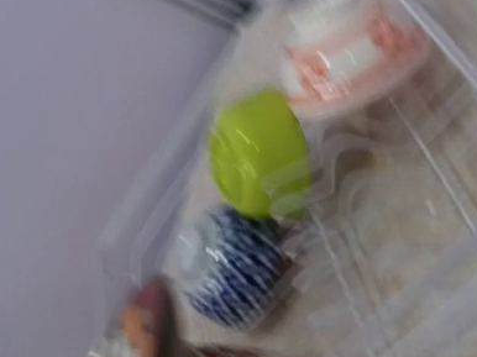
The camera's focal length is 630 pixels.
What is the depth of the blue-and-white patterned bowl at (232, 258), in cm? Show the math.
Physical span: about 8.7 cm
Edge pixels: (181, 252), (276, 281)
Span in the image = sqrt((276 - 181)^2 + (281 - 252)^2) = 99 px
Distance from the camera = focal length * physical span / span in the image = 630 * 8.7 / 99 = 55.4 cm
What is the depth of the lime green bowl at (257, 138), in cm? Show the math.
Physical span: about 8.5 cm
Edge pixels: (232, 104), (279, 198)
Span in the image = sqrt((279 - 232)^2 + (198 - 104)^2) = 105 px
Distance from the camera = focal length * physical span / span in the image = 630 * 8.5 / 105 = 51.0 cm
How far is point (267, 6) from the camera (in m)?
0.78
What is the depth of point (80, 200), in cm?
75.1
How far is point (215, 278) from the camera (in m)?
0.52
